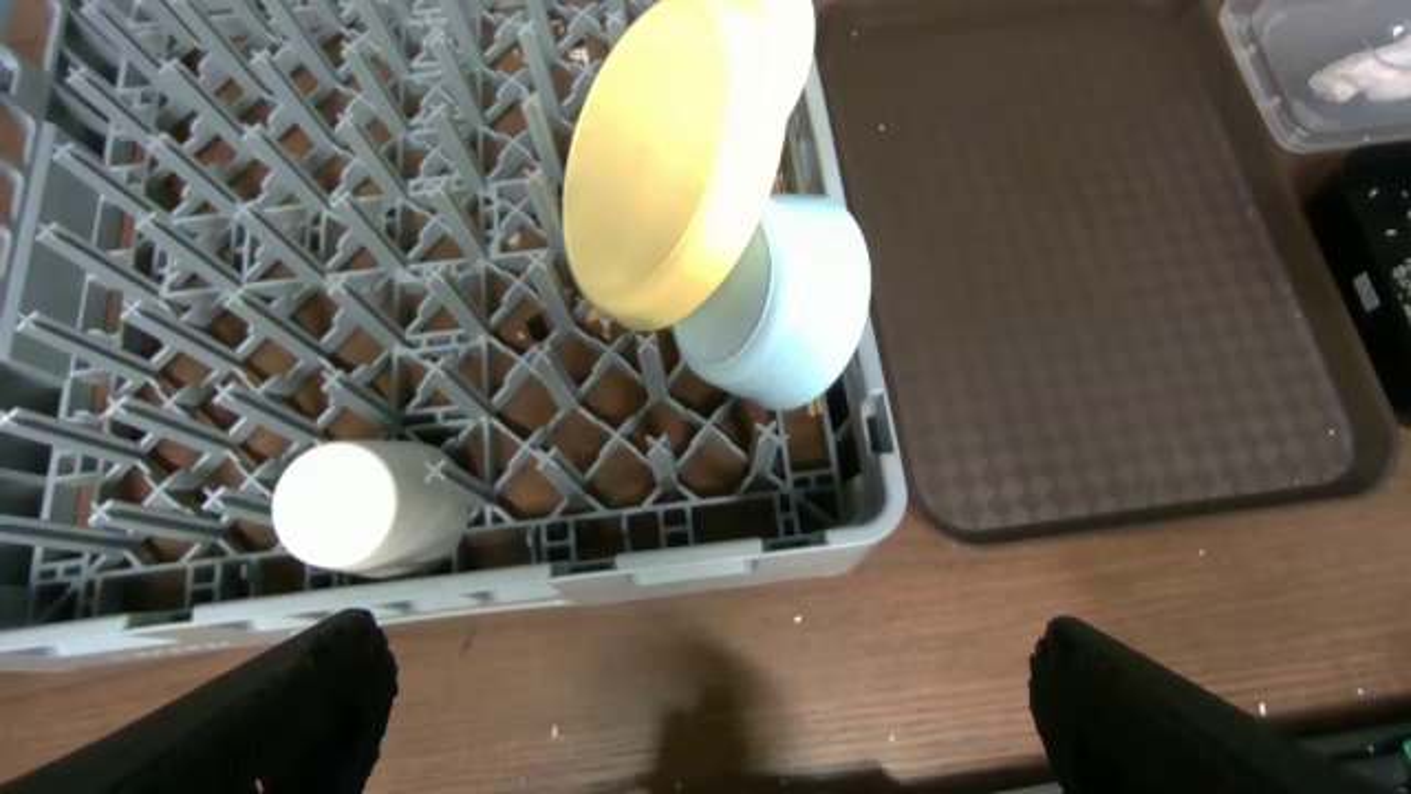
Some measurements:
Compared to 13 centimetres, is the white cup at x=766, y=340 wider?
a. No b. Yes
a
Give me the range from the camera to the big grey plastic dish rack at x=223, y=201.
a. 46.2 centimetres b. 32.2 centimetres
a
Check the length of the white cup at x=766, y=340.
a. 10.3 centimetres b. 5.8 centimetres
a
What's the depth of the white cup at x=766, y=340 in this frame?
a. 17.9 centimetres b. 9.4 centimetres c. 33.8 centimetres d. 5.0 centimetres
c
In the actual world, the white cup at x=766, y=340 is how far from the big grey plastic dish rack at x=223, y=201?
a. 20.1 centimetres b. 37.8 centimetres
b
